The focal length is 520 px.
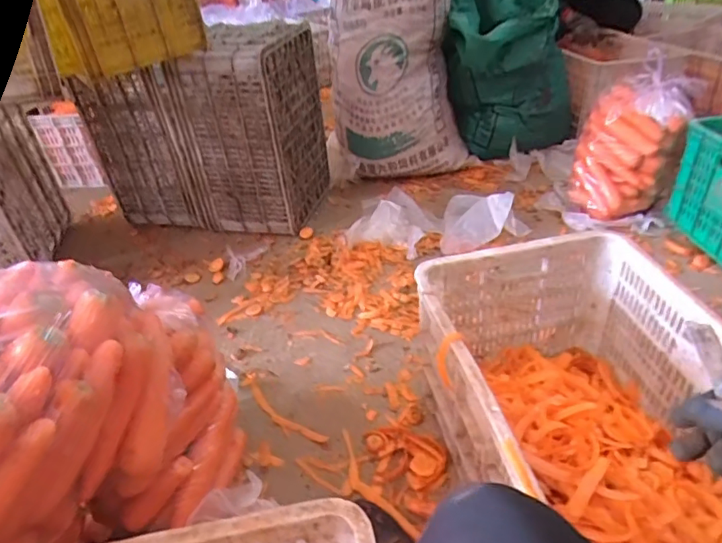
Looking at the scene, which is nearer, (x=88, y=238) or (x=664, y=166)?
(x=664, y=166)

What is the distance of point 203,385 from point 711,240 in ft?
3.800

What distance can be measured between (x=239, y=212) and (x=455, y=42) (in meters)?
0.845

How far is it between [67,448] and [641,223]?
132.4 centimetres

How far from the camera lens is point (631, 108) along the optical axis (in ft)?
4.104

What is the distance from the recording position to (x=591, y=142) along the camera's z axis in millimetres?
1329

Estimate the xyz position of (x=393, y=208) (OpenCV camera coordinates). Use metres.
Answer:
(0.088, -0.170, 1.387)

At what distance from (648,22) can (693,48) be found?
44.0 cm

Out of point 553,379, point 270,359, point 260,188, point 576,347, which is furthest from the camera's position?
point 260,188

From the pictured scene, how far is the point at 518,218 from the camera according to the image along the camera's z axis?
1.359 m

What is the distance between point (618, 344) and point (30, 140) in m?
1.562

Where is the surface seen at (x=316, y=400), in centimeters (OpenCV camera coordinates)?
(-8.4, 24.1, 96.9)

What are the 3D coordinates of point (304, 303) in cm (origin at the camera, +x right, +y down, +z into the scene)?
(-13.3, 7.5, 121.2)

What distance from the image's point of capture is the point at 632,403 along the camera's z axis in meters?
0.849

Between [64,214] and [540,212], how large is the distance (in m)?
1.411

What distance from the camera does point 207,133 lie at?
133.9 cm

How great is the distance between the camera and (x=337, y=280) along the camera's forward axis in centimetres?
127.2

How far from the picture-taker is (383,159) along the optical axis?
164.4cm

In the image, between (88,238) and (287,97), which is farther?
(88,238)

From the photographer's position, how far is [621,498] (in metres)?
0.640

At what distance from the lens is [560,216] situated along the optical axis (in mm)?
1440

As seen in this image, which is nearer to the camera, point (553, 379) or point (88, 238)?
point (553, 379)

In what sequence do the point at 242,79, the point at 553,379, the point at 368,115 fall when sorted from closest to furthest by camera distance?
the point at 553,379
the point at 242,79
the point at 368,115
